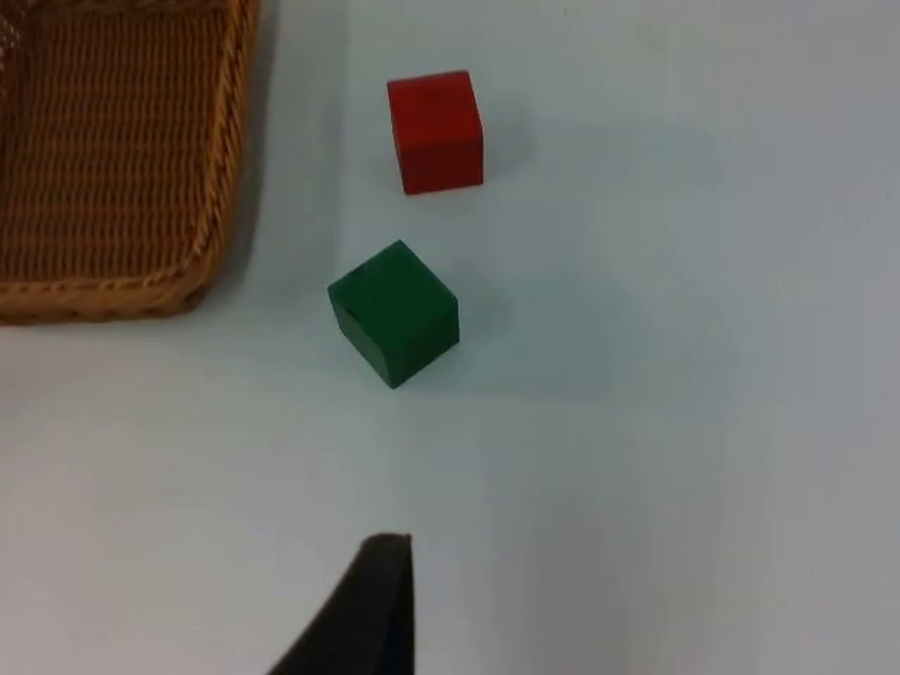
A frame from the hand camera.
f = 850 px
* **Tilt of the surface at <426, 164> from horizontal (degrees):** 87 degrees
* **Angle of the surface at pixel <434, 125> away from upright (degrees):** 88 degrees
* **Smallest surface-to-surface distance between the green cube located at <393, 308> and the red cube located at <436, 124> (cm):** 6.5cm
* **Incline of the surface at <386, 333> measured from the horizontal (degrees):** 2 degrees
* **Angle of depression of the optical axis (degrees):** 62 degrees
